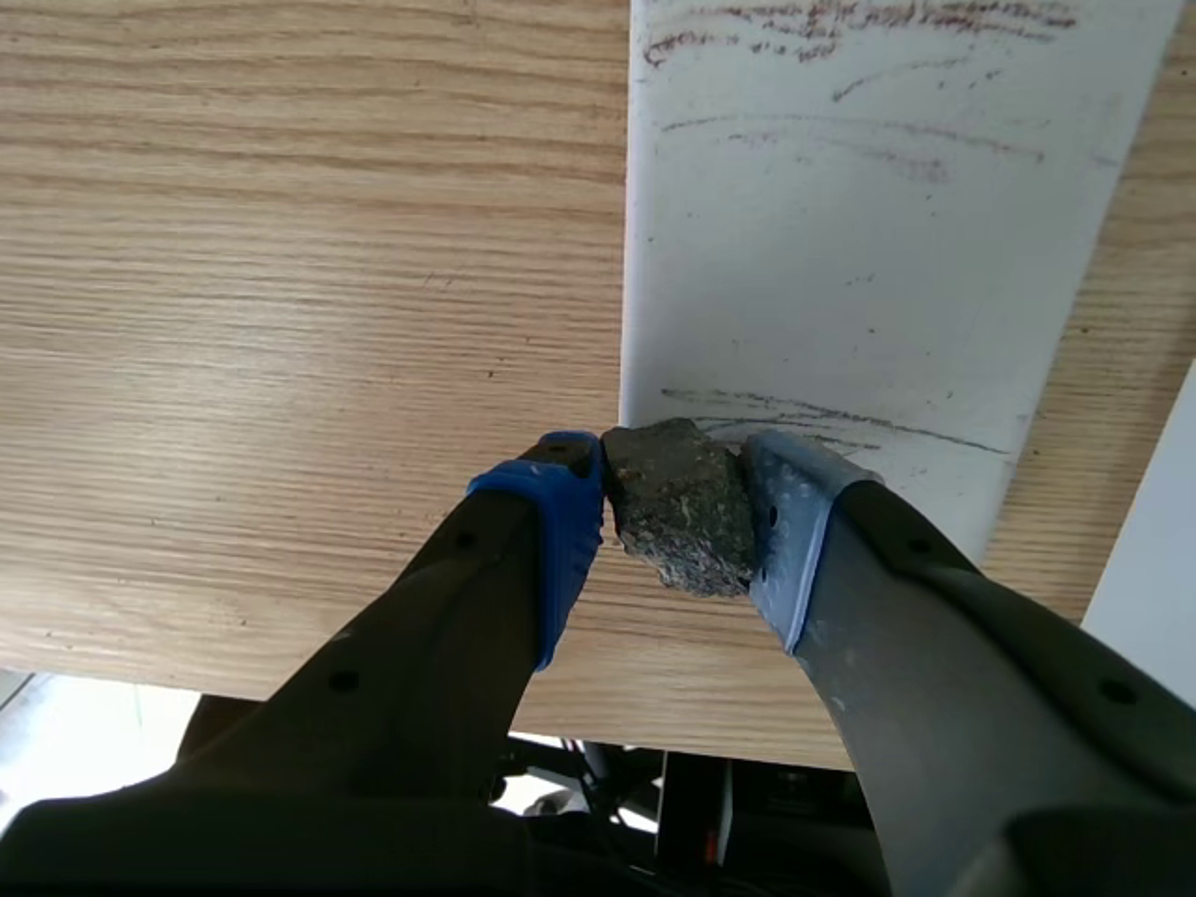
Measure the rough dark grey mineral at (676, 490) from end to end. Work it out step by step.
Real span: about 3.1 cm
Edges: (665, 420), (694, 593)
Apparent span = sqrt((694 - 665)^2 + (593 - 420)^2) = 175 px
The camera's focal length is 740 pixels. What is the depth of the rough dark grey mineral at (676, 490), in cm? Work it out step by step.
Depth = focal length * real span / apparent span = 740 * 3.1 / 175 = 13.1 cm
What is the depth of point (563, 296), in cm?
11.7
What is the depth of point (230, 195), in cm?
11.5
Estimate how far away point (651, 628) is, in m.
0.152
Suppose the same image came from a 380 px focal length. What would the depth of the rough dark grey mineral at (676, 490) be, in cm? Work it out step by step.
Depth = focal length * real span / apparent span = 380 * 3.1 / 175 = 6.7 cm
